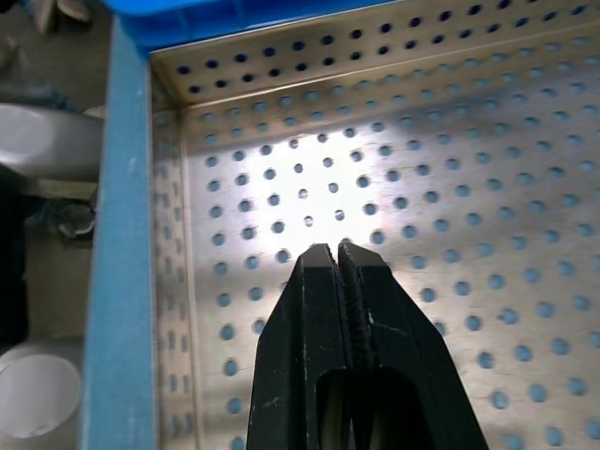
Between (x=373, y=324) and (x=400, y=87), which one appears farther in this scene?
(x=400, y=87)

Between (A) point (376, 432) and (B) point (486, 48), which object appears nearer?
(A) point (376, 432)

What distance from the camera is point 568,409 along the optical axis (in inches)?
7.21

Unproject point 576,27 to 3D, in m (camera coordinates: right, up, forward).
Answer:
(0.178, 0.128, 0.252)

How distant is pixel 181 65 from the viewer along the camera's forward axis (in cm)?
22.6

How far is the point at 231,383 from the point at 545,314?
0.162 m

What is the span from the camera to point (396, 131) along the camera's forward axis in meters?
0.245

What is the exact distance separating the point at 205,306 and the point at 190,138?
0.364 feet

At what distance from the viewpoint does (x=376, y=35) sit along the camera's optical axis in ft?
0.764

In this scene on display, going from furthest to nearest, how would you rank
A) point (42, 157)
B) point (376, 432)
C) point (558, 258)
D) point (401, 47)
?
point (42, 157) > point (401, 47) > point (558, 258) > point (376, 432)

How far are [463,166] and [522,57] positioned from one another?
0.092 m

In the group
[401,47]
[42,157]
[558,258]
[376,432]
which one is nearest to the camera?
[376,432]

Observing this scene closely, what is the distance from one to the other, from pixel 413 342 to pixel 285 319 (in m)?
0.023

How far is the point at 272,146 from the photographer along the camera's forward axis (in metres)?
0.247

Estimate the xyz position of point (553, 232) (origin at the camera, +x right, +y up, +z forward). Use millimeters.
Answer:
(137, -4, 213)

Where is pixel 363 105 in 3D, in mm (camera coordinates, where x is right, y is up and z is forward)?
(41, 78, 252)

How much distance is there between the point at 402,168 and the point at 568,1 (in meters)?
0.141

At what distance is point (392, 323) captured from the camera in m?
0.066

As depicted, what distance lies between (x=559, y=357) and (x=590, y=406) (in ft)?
0.075

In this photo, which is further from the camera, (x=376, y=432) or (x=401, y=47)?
(x=401, y=47)

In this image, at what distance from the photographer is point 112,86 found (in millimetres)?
242

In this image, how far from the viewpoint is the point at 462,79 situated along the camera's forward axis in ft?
0.831

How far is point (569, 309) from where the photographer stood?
0.649ft
